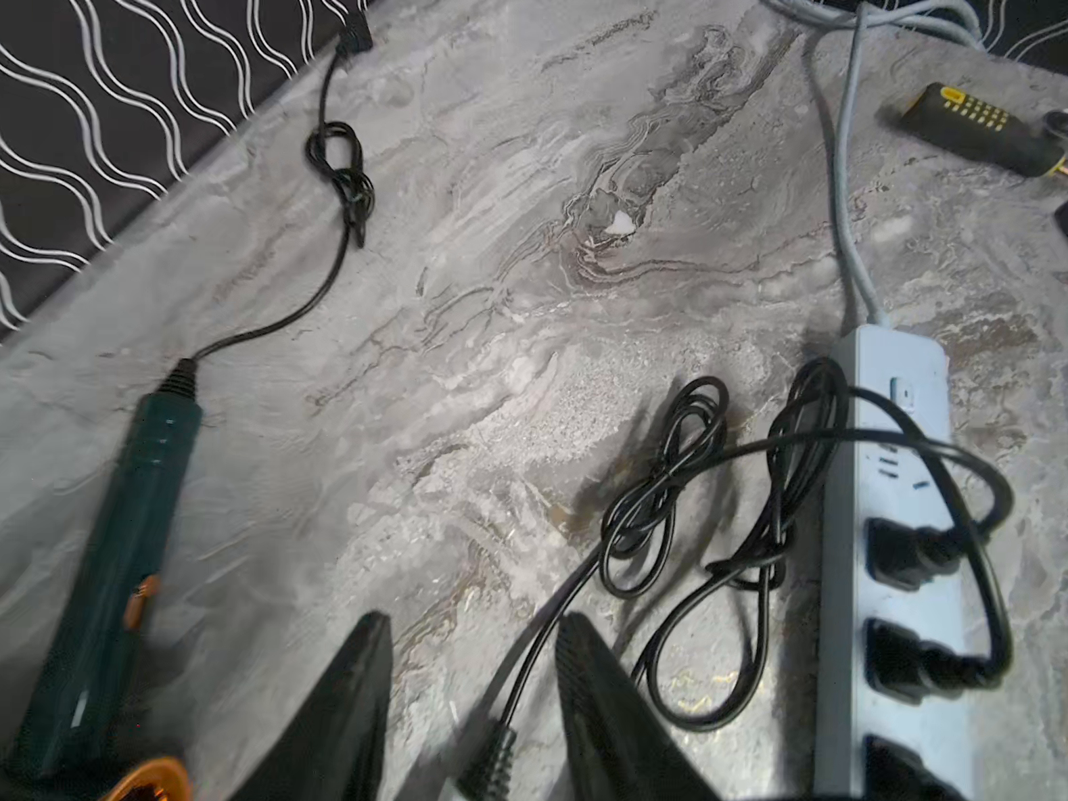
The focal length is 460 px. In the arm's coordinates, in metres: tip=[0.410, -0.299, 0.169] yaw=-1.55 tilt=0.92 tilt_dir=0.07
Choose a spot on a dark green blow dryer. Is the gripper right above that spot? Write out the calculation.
Dark green blow dryer: at (117, 548)
Going straight down, the gripper lands at: (498, 626)
Gap right in the picture ≈ -0.185 m
Gap up in the picture ≈ 0.034 m
Picture right, in the arm's axes = (cos(yaw), sin(yaw)) = (cos(-1.55), sin(-1.55)) = (0.021, -1.000)
Picture up, in the arm's axes = (-sin(yaw), cos(yaw)) = (1.000, 0.021)
Move = gap right × picture right + gap up × picture up = -0.185 × (0.021, -1.000) + 0.034 × (1.000, 0.021) = (0.030, 0.186) m
Goal = tip + move = (0.410, -0.299) + (0.030, 0.186) = (0.440, -0.113) m
Distance to move = √(0.030² + 0.186²) = 0.188 m
Lined up (within 0.02 m)? 0.188 ≥ 0.02, so no
